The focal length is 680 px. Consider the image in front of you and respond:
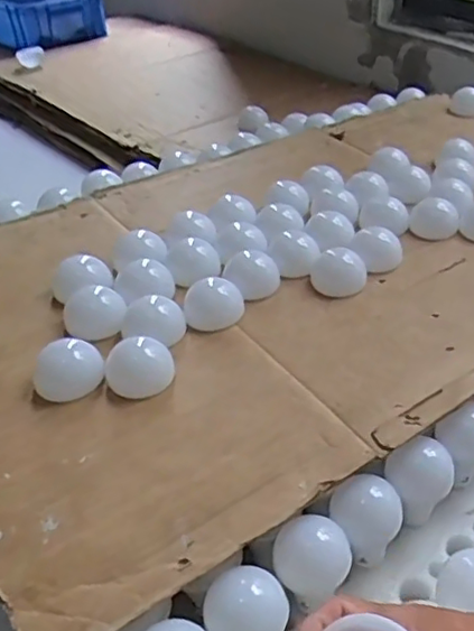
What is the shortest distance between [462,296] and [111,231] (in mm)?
464

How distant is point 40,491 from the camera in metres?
0.595

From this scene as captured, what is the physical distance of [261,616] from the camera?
527mm

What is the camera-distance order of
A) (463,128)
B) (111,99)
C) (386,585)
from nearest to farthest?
(386,585), (463,128), (111,99)

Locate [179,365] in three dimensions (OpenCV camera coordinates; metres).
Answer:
(-0.055, 0.052, 0.700)

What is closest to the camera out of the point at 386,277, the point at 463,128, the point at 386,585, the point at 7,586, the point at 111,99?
the point at 7,586

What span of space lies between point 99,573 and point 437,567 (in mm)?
313

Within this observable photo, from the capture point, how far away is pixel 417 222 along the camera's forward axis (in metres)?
0.879

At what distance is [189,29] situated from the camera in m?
2.051

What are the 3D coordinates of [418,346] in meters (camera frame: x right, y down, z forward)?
(0.195, 0.034, 0.701)

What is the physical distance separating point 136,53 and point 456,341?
1435 mm

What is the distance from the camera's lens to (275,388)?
26.22 inches

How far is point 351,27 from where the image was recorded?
155.0cm

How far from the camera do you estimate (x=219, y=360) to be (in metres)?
0.704

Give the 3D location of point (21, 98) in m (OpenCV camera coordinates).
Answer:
(-0.489, -0.504, 1.689)

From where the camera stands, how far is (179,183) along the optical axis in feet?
3.417

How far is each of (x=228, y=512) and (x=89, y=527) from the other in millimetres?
111

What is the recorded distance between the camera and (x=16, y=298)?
81.3 cm

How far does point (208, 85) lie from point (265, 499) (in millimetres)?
1291

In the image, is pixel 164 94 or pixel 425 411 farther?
pixel 164 94

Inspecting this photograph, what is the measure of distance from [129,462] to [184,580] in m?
0.129

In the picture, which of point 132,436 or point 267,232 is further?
point 267,232

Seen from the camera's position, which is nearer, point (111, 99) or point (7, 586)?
point (7, 586)
